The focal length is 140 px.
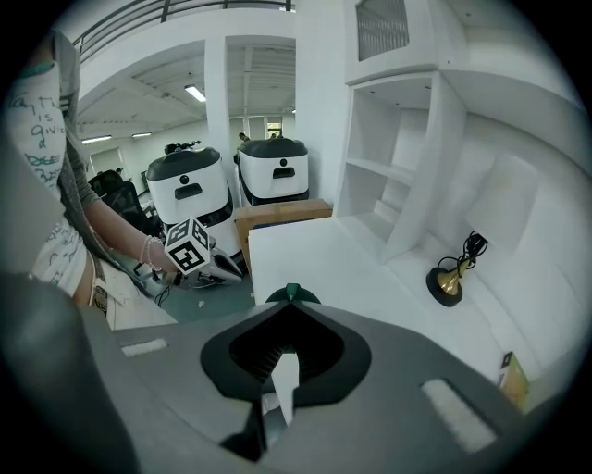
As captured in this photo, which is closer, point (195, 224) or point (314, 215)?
point (195, 224)

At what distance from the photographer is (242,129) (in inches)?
171.34

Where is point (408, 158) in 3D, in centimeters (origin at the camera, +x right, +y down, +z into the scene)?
(44.6, -28.6, 41.3)

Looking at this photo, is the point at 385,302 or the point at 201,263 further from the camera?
the point at 385,302

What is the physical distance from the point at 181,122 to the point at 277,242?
591.4 cm

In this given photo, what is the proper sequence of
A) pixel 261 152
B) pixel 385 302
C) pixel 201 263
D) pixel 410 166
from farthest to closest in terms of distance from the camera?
pixel 261 152 → pixel 410 166 → pixel 385 302 → pixel 201 263

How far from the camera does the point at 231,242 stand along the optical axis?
3.423ft

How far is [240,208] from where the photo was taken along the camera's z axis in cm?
84.3

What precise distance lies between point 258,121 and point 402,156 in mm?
5719

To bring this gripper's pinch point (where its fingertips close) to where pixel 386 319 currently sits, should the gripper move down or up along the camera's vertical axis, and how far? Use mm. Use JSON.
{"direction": "down", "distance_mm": 144}

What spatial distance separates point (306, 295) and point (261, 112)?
5826mm

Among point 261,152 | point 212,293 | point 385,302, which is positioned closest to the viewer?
point 385,302

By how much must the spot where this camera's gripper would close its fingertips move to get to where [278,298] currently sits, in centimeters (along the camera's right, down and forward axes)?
(-0.6, 0.5, 1.0)

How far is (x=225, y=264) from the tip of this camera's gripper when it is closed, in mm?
290

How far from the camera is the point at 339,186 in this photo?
1.659ft

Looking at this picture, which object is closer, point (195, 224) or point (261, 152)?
point (195, 224)

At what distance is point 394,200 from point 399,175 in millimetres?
315

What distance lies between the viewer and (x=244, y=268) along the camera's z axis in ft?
4.011

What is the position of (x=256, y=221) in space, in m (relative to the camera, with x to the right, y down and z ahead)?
(-0.209, -0.064, 0.786)

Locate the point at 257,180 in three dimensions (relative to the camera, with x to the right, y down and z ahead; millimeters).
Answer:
(-248, -369, 930)

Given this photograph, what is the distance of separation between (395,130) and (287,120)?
5.636m

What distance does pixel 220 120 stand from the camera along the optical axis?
1.132m

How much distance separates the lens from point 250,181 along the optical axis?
965 millimetres

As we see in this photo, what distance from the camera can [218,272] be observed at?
0.927 ft

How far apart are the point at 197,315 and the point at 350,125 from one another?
1.480 metres

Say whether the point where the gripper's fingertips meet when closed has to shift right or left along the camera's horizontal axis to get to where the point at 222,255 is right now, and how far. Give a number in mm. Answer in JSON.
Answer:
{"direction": "left", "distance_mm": 174}

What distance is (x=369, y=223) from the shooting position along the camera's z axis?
0.544 meters
